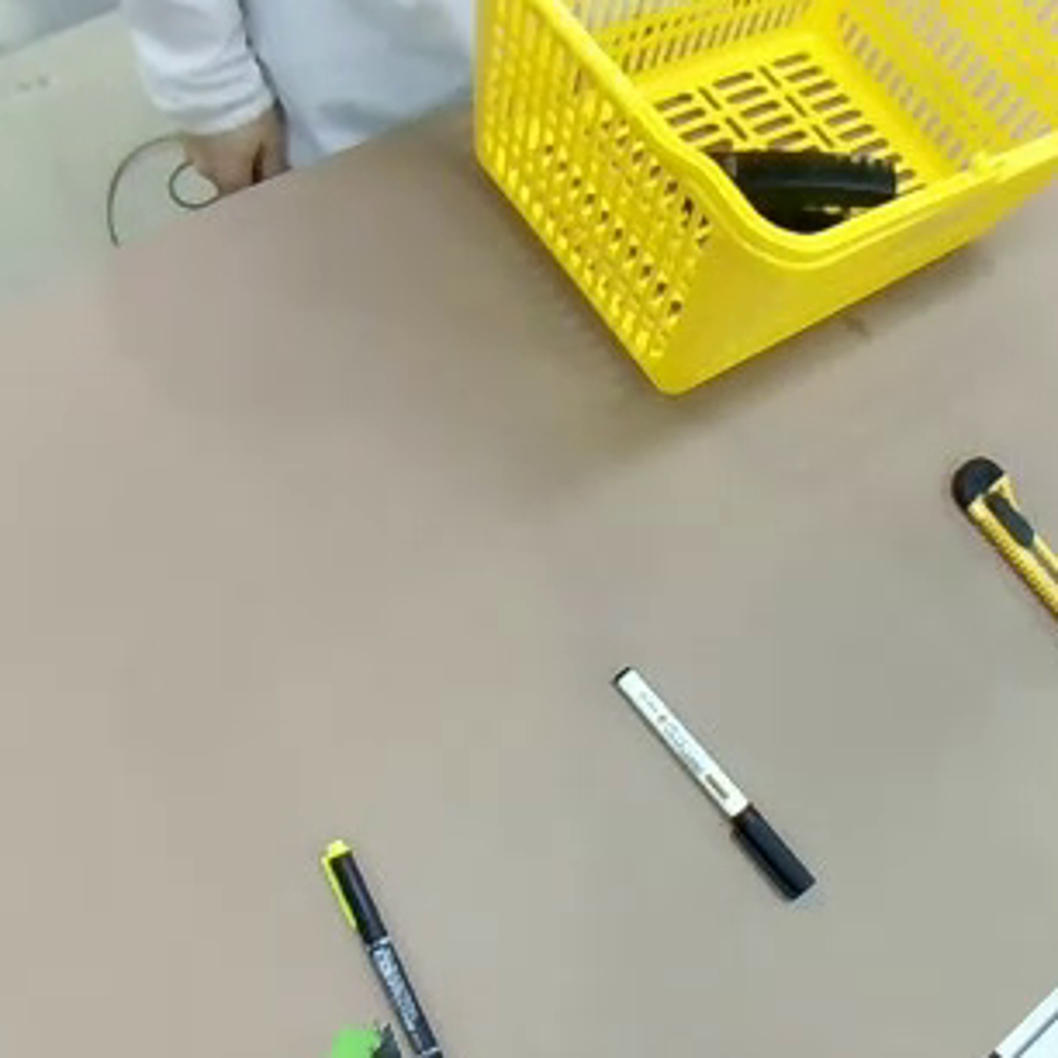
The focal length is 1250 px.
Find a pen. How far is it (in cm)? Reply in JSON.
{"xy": [752, 828], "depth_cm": 58.9}
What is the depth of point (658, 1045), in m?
0.55
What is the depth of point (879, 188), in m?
0.68
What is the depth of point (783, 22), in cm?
75.5
